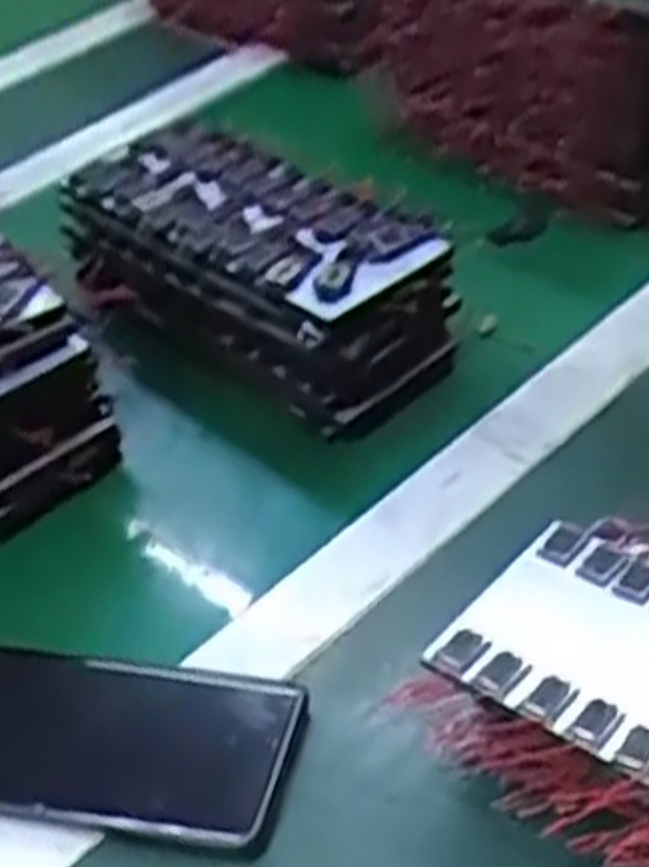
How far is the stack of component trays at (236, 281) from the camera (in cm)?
64.2
